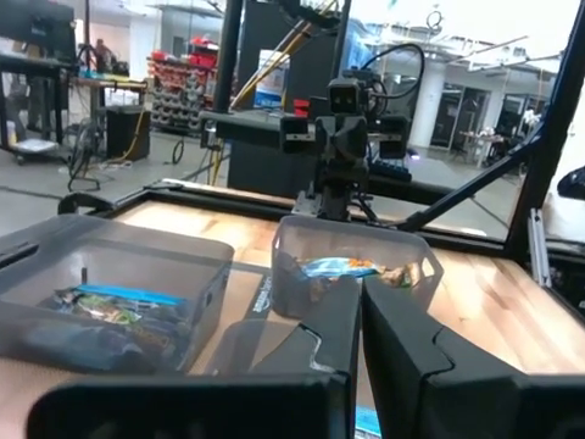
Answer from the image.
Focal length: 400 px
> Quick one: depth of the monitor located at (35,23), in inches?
The z-distance from the camera to the monitor located at (35,23) is 143.0 inches.
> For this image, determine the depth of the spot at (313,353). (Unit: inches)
The spot at (313,353) has a depth from the camera of 2.5 inches.
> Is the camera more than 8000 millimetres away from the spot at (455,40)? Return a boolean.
False
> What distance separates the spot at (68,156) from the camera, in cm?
The spot at (68,156) lies at roughly 365.2 centimetres from the camera.
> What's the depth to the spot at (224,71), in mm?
The depth of the spot at (224,71) is 1582 millimetres.
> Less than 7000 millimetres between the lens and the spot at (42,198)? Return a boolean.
True
